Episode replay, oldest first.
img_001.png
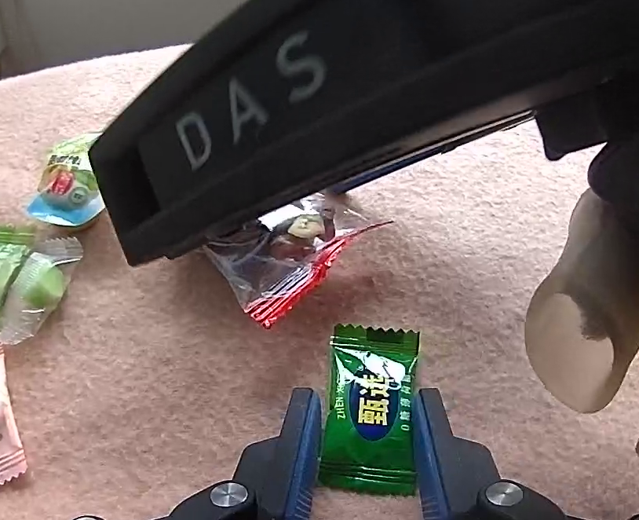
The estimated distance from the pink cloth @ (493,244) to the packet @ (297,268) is 7.3 centimeters.
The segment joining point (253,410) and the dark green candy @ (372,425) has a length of 3.3 centimeters.
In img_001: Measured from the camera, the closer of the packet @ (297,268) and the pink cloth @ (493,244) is the packet.
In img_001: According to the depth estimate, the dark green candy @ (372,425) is 11.4 centimeters from the camera.
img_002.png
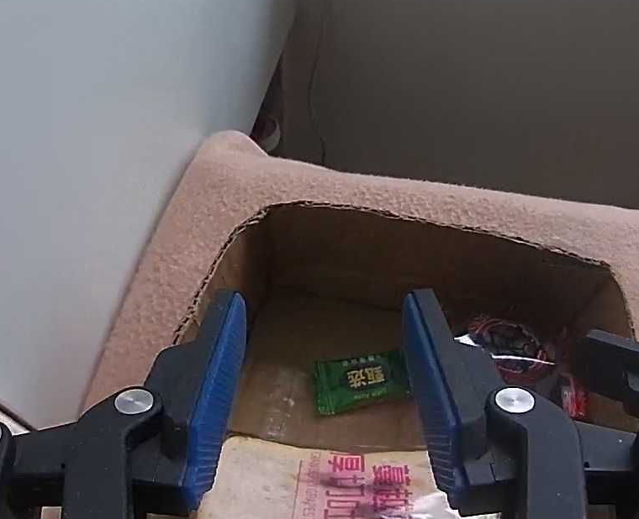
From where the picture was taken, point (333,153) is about 86.2 centimeters away.
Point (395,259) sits 23.9 centimeters from the camera.
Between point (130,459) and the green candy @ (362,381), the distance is 16.1 centimeters.
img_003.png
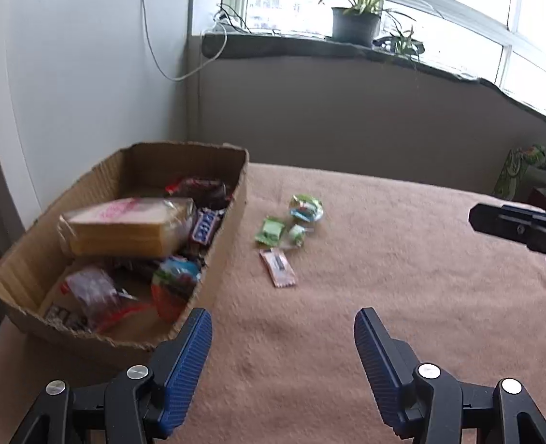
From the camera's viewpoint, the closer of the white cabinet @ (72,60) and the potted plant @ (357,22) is the white cabinet.
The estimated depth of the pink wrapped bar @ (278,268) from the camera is 26.9 centimeters.
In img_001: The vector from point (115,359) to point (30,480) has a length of 4.5 centimeters.
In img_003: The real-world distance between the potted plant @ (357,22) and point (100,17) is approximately 67.2 centimeters.
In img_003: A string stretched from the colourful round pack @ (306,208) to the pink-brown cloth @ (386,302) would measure 13.4 centimeters.
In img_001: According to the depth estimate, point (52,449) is 11.3 centimeters from the camera.
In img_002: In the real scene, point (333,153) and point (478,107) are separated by 25.8 centimeters, point to point.
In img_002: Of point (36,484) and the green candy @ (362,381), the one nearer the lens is point (36,484).
